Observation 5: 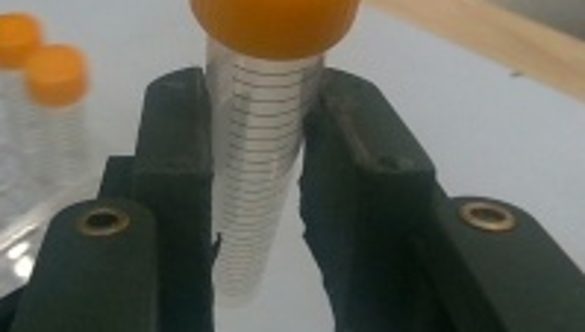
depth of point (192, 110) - 82 mm
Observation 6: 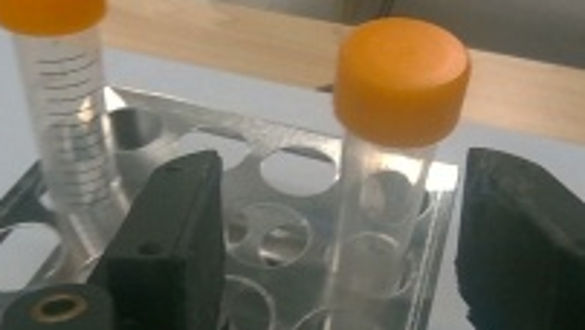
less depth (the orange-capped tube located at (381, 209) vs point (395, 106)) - point (395, 106)
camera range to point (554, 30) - 1764 mm
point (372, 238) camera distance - 121 mm
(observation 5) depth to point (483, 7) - 516 mm
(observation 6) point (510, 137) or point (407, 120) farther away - point (510, 137)
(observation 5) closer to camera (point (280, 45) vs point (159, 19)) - point (280, 45)
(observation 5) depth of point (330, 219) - 86 mm
